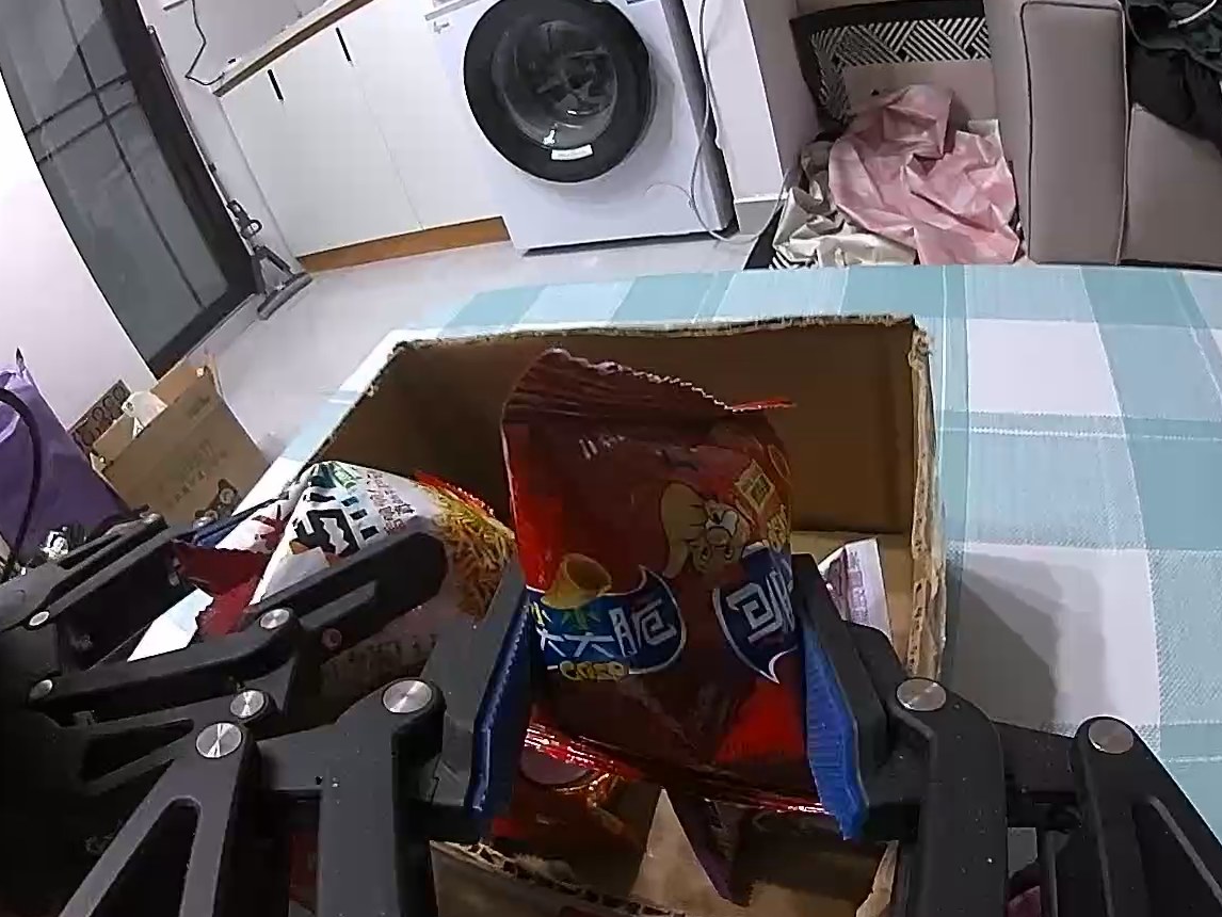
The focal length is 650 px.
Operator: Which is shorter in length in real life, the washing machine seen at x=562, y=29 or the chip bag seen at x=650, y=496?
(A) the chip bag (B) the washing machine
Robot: A
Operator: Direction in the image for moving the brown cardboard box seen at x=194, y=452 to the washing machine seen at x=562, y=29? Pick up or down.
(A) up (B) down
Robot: A
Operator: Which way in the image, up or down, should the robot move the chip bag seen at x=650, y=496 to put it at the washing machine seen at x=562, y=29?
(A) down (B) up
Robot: B
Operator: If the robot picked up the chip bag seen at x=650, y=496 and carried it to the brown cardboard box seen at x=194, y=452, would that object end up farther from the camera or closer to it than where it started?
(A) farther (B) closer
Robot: A
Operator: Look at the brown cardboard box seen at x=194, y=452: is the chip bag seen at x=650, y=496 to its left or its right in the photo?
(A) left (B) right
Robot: B
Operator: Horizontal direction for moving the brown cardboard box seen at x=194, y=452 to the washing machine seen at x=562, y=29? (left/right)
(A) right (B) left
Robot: A
